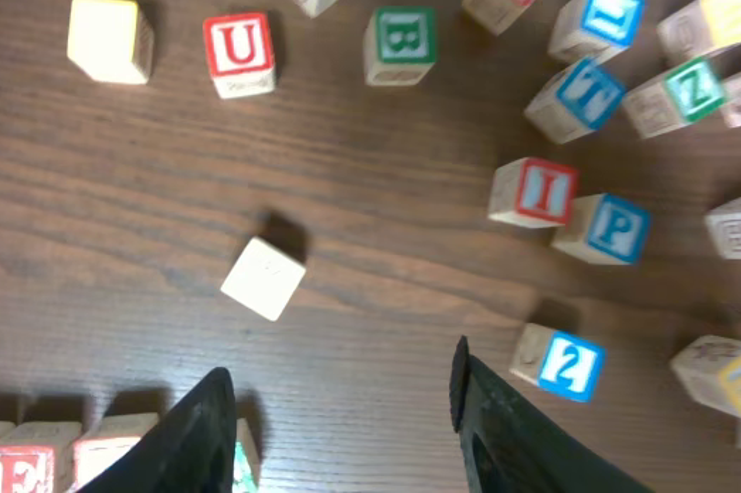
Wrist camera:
Could you tell me the width of the green-faced cube at column 683, row 95? Answer in cm. Round it. -> 3 centimeters
